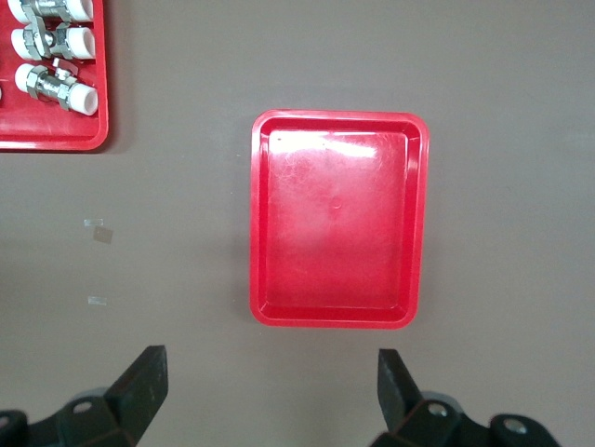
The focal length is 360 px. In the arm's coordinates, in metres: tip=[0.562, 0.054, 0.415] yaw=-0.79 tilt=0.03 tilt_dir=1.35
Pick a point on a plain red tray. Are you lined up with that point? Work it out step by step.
Plain red tray: at (339, 176)
Where the gripper would land: (295, 238)
Offset right in the picture ~ 0.072 m
Offset up in the picture ~ 0.098 m
Picture right, in the arm's axes = (cos(yaw), sin(yaw)) = (cos(-0.79), sin(-0.79)) = (0.704, -0.710)
Picture up, in the arm's axes = (-sin(yaw), cos(yaw)) = (0.710, 0.704)
Move = offset right * picture right + offset up * picture up = 0.072 * (0.704, -0.710) + 0.098 * (0.710, 0.704) = (0.120, 0.018) m
New position = tip + move = (0.562, 0.054) + (0.120, 0.018) = (0.682, 0.072) m
Length of the move = sqrt(0.120**2 + 0.018**2) = 0.121 m
Lined up (within 0.02 m)? 0.121 >= 0.02, so no
